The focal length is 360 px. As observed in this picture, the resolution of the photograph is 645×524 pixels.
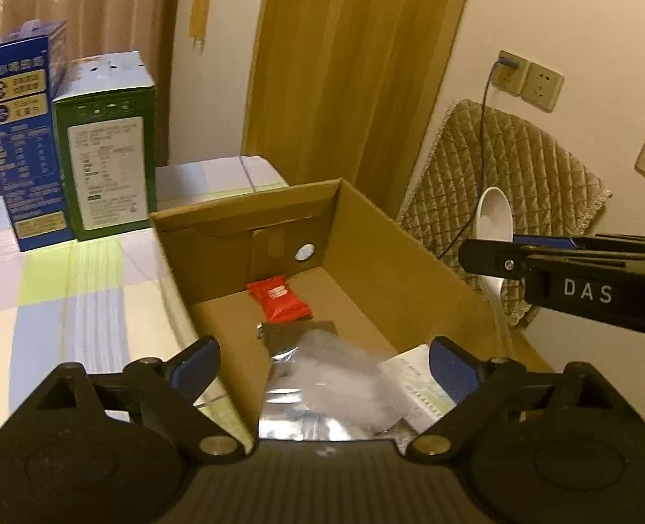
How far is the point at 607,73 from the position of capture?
1.518ft

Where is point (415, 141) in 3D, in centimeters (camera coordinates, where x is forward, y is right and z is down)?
(90.6, 24.6, -31.9)

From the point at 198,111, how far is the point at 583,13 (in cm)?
96.5

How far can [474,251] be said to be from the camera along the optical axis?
0.589 feet

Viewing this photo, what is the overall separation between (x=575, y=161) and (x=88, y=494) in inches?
29.68

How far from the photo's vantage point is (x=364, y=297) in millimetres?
420

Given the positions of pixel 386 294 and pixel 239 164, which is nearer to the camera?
pixel 386 294

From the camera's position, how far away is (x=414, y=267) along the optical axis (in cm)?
33.9

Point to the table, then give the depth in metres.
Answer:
(36, 322), 0.312 metres

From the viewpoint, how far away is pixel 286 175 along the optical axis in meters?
0.758

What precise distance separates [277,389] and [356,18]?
2.174 ft

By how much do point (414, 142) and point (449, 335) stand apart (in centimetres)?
71.5

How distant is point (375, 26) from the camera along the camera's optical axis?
2.029 ft

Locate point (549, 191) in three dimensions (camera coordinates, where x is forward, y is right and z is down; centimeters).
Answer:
(59.9, 44.0, -13.4)

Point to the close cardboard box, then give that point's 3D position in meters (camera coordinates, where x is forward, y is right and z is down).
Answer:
(407, 244), at (0.339, 0.080, -0.017)

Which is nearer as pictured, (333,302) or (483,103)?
(333,302)

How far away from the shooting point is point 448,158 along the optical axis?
78.5cm

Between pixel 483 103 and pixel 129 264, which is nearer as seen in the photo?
pixel 129 264

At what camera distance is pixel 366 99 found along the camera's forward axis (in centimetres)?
73.8
